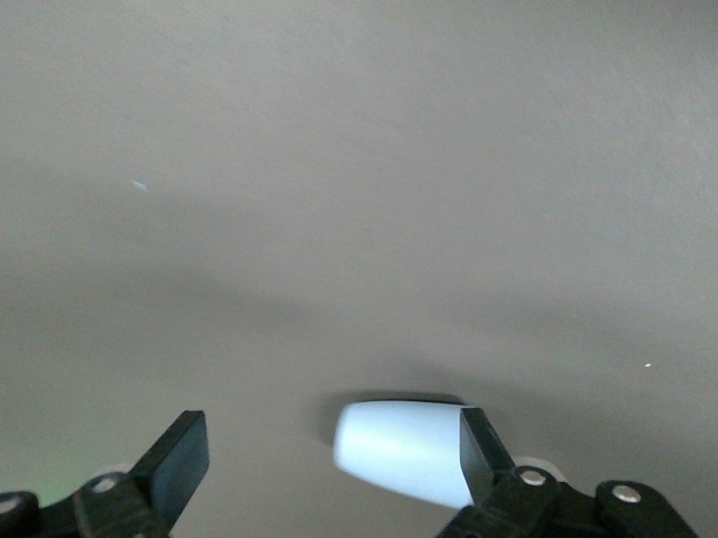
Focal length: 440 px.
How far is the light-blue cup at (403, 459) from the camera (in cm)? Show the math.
True size ≈ 7.1 cm
Opposite edges: (401, 494), (407, 401)
Apparent size = √((407 − 401)² + (494 − 401)²) = 93 px
Distance from the camera = focal length × true size / apparent size = 440 × 7.1 / 93 = 33.6 cm
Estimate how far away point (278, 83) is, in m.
0.336
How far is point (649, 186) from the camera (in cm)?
31.7
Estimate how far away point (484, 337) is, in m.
0.362
